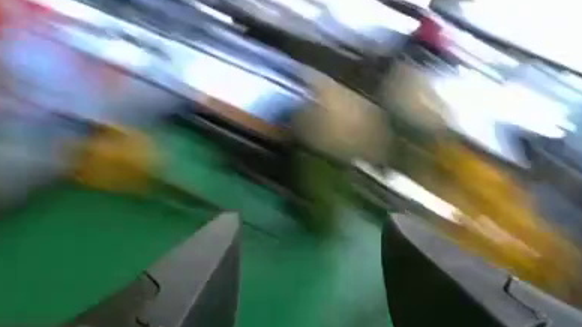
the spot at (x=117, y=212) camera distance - 59 cm
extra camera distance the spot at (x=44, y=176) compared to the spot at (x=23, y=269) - 12 cm
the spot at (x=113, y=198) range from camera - 61 cm
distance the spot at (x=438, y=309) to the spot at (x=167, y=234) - 54 cm
